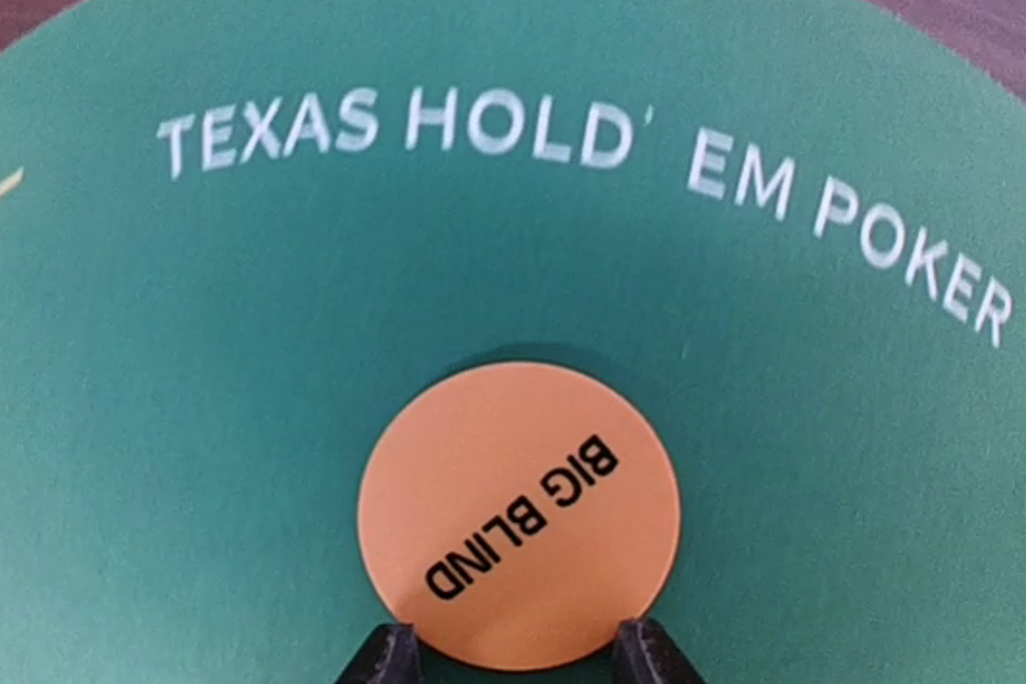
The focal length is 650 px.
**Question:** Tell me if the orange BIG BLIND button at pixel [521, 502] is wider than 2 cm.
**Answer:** Yes.

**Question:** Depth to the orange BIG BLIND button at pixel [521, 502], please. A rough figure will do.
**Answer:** Its depth is about 9 cm.

